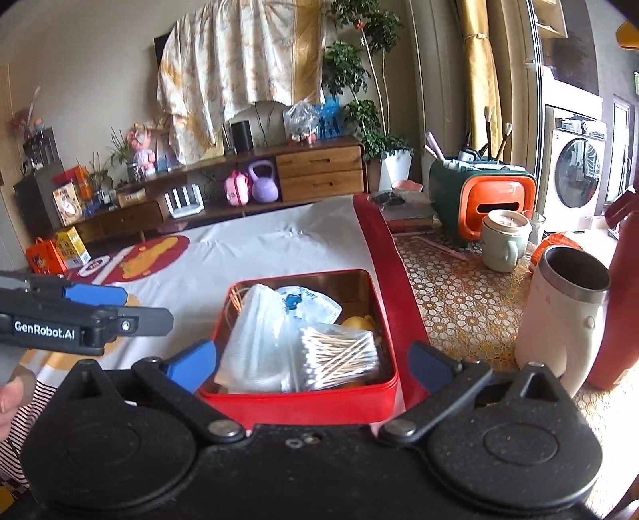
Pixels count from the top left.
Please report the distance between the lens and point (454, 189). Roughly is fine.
18 in
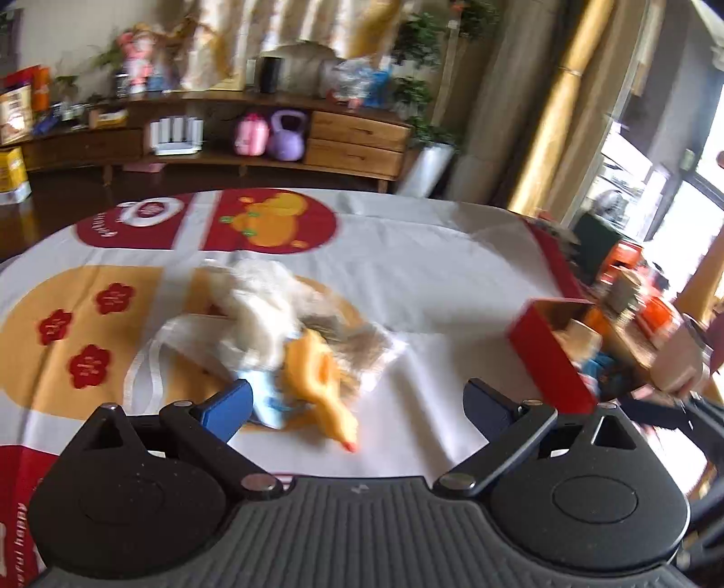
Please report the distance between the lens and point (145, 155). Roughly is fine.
54 in
